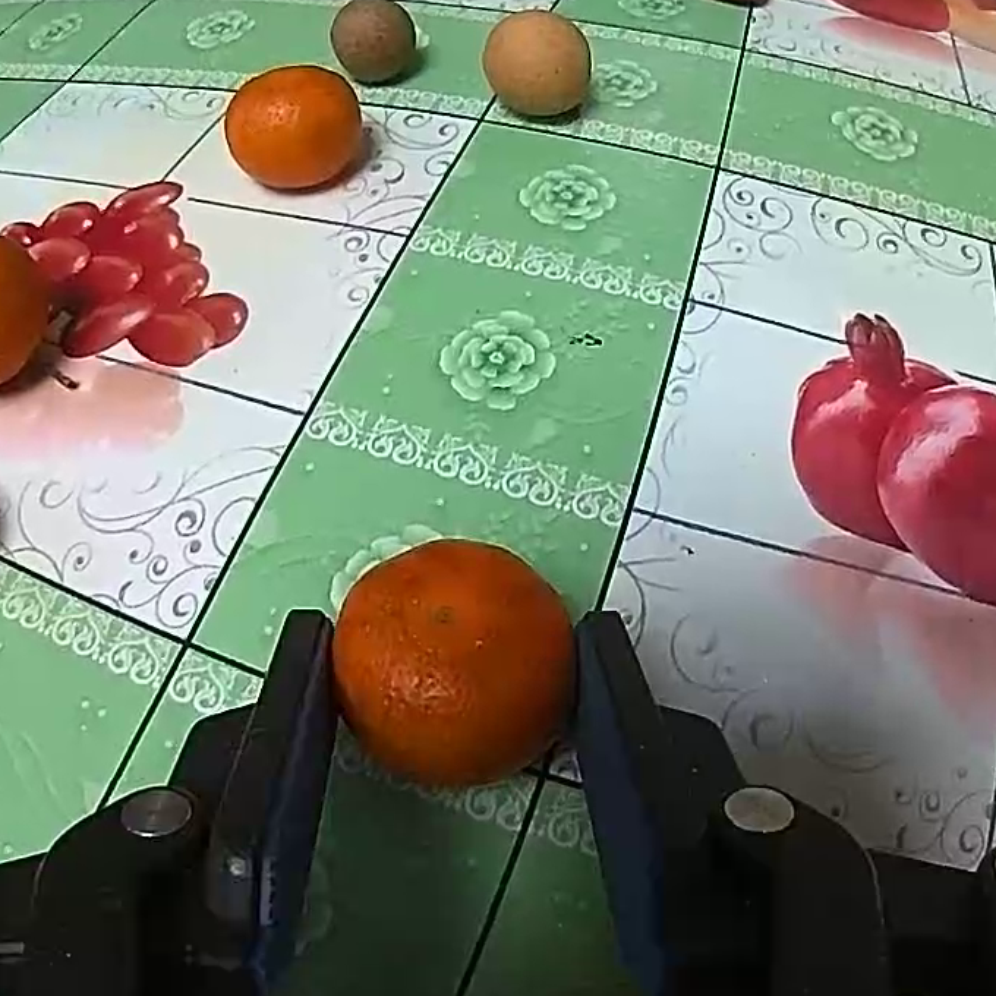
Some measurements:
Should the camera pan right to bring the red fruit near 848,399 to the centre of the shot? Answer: yes
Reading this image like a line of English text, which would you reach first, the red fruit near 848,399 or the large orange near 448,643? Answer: the large orange
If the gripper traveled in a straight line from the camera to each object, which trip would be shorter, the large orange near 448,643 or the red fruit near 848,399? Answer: the large orange
